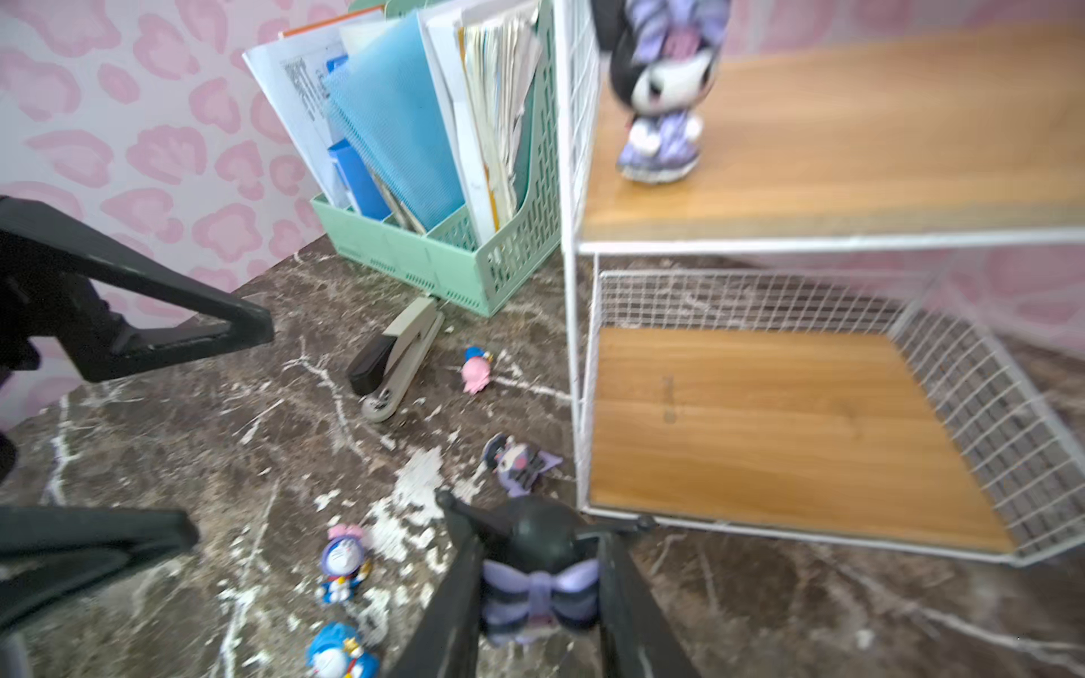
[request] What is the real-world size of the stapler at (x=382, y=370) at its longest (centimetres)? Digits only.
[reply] 13.8
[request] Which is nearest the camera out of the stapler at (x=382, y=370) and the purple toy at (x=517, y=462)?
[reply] purple toy
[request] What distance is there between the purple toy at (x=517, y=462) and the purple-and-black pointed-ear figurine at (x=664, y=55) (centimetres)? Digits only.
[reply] 27.4
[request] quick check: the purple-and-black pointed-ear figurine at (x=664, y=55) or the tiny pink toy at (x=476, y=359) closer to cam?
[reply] purple-and-black pointed-ear figurine
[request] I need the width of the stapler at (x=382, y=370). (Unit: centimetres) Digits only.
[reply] 6.2
